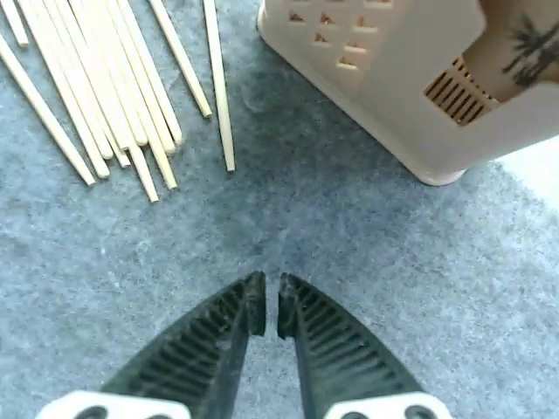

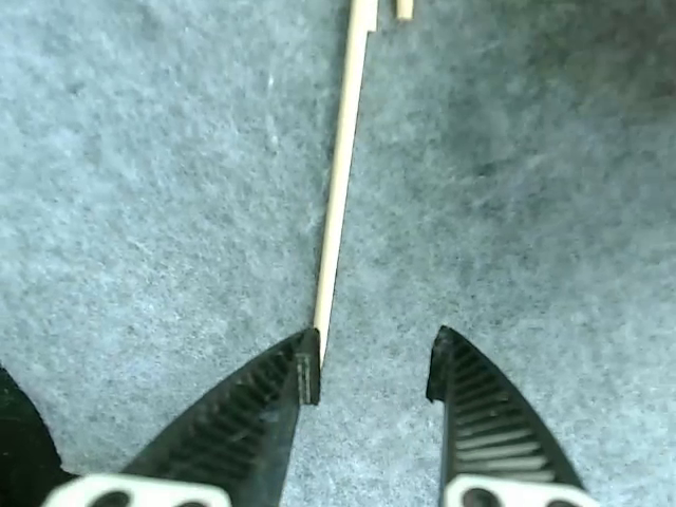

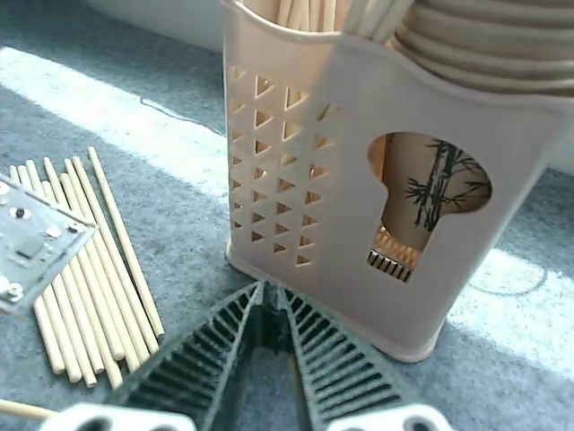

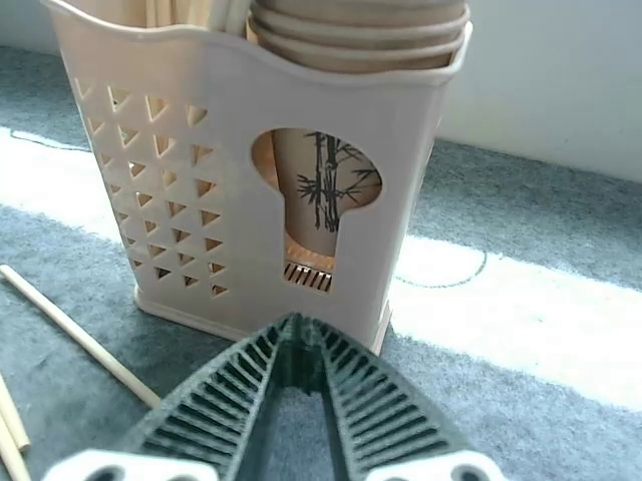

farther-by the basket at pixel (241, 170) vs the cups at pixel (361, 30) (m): 0.04
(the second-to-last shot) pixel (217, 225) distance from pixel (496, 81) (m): 0.21
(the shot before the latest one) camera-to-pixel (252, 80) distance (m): 0.17
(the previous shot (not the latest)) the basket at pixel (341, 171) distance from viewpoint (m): 0.18
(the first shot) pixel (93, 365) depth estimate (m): 0.18
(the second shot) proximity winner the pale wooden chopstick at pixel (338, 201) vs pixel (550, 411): pale wooden chopstick at pixel (338, 201)
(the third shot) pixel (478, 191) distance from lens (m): 0.15
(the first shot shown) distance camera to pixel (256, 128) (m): 0.21
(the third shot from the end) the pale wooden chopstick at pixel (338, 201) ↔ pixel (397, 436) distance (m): 0.10
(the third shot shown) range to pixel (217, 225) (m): 0.29
